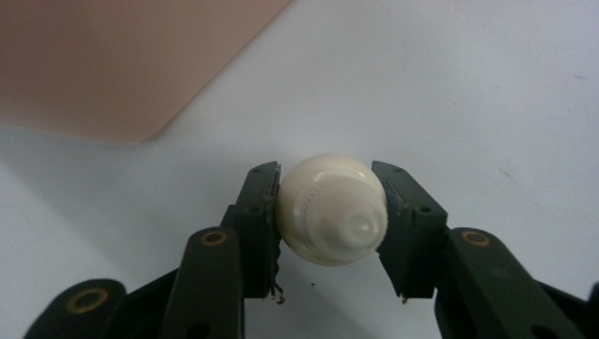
The small white bottle lies at roughly 7 cm from the camera.
In this image, the depth of the pink box is roughly 13 cm.
The real-world width of the small white bottle is close to 3 cm.
